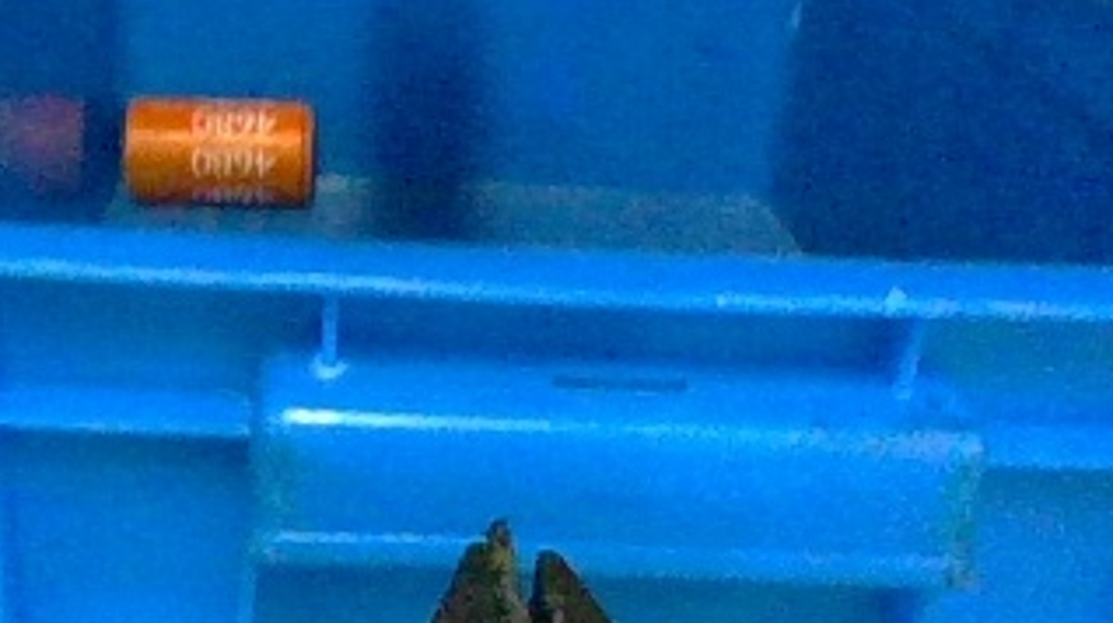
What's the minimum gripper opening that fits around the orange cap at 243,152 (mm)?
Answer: That'd be about 42 millimeters.
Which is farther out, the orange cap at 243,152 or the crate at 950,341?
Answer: The orange cap lies farther out.
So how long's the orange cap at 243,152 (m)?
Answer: Somewhere around 0.075 meters.
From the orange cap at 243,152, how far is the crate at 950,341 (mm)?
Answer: 379 millimeters
